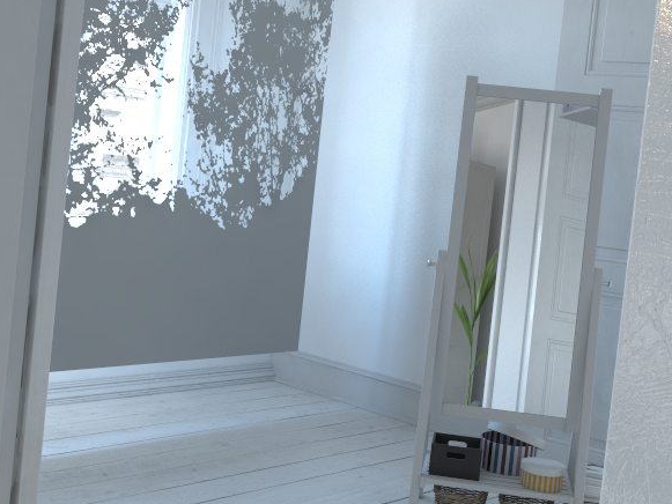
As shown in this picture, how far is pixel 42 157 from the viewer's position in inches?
70.8

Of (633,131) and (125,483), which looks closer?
(125,483)

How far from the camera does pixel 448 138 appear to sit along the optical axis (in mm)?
4650

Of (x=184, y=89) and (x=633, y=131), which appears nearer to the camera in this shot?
(x=633, y=131)

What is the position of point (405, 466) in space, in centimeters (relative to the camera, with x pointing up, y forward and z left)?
(-84, 405, -27)

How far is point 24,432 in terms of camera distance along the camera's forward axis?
1809 mm

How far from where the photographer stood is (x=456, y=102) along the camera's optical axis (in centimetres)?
462

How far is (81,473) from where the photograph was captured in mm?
3599

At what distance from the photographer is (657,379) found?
63cm

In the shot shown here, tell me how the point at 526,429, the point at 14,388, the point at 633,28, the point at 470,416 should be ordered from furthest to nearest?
the point at 526,429 → the point at 633,28 → the point at 470,416 → the point at 14,388

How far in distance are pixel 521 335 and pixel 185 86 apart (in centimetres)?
218

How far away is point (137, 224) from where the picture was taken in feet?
13.4

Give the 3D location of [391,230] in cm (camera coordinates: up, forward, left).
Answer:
(10, 488, -27)

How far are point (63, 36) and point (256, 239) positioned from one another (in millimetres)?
2797

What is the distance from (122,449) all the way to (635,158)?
2.23 meters

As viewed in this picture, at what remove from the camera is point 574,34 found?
3.99 meters

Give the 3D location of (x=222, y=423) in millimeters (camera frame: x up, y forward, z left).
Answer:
(-730, 4427, 481)

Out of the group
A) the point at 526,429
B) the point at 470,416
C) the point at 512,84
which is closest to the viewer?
the point at 470,416

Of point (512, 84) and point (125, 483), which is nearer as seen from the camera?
point (125, 483)

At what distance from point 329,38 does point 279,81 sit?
79 cm

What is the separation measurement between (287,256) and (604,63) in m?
1.65

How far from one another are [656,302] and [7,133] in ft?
4.34

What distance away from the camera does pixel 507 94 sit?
341 cm
